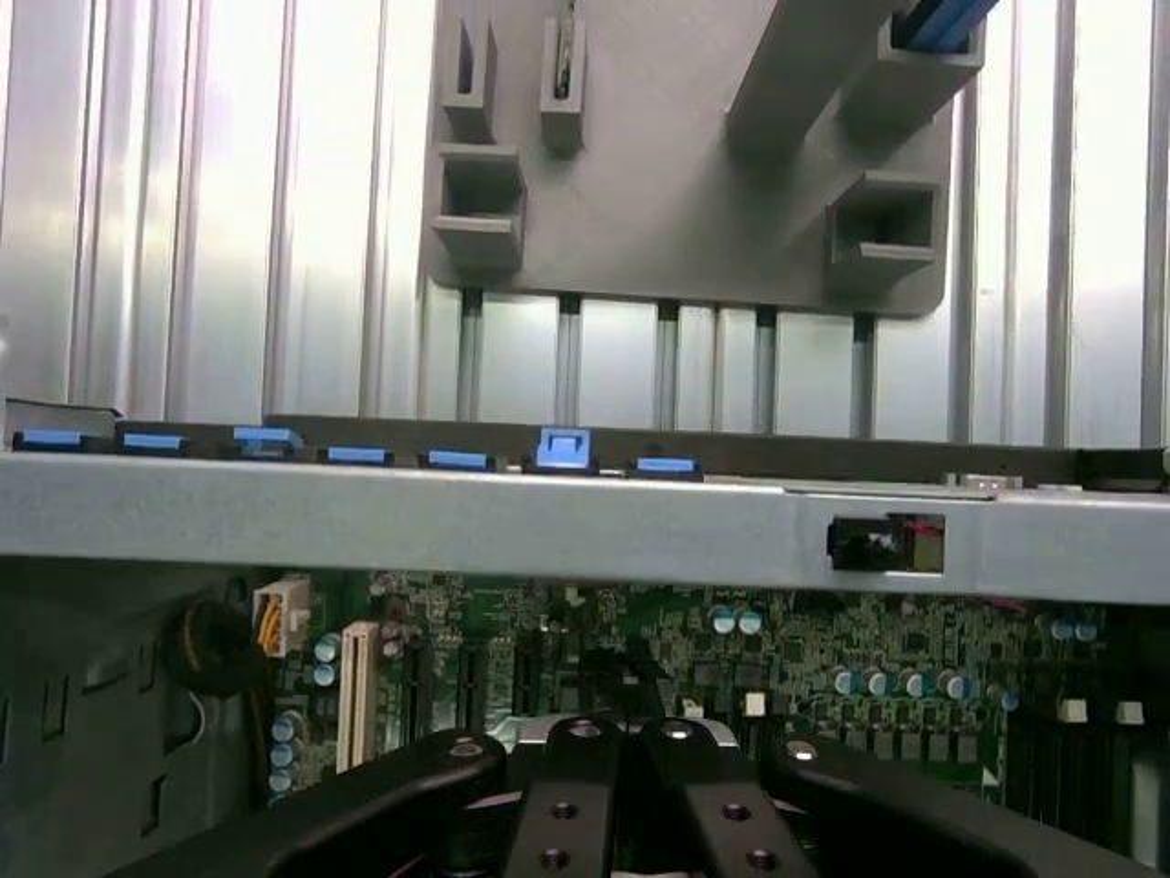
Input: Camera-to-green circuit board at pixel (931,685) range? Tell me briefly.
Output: About 266 millimeters from the camera.
